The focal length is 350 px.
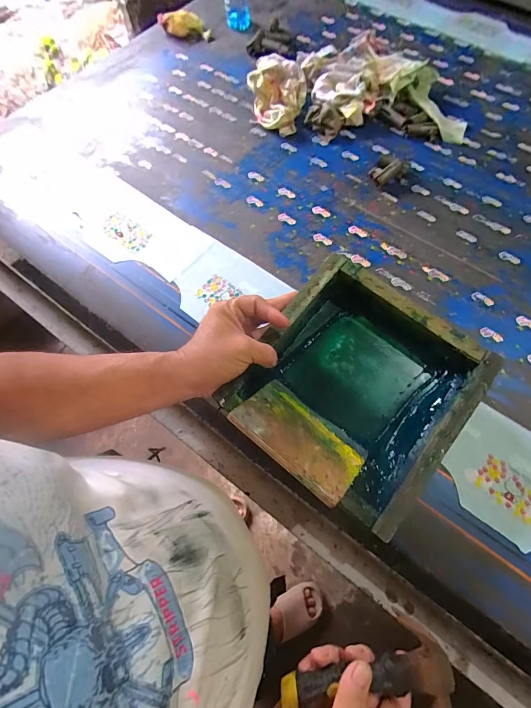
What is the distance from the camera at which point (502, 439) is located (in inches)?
17.32

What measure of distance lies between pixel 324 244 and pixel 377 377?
272 mm

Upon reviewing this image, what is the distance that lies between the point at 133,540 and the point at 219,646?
11.2 centimetres

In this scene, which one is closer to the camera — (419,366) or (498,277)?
(419,366)

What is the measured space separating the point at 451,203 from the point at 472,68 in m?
0.465

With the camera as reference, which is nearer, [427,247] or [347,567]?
[347,567]

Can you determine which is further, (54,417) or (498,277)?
(498,277)

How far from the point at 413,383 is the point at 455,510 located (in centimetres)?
16.1

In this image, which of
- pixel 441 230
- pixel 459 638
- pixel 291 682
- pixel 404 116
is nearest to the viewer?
pixel 291 682

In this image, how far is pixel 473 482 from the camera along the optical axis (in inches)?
16.50

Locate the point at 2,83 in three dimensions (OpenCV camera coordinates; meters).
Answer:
(-1.204, -1.235, 1.787)

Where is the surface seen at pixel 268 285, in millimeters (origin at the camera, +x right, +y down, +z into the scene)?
(7, -105, 568)

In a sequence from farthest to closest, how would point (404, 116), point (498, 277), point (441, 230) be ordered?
point (404, 116) > point (441, 230) > point (498, 277)

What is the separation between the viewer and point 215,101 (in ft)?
2.697

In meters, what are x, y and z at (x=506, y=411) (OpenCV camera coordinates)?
(0.329, 0.081, 0.458)

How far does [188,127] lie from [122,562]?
803mm

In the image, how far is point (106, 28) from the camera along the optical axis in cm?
198.7

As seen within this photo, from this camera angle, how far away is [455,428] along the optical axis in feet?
1.229

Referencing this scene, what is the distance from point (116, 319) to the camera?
591 mm

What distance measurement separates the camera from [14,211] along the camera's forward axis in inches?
27.58

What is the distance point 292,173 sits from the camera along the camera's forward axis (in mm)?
686

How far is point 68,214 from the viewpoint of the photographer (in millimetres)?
676

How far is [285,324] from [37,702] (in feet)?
1.160
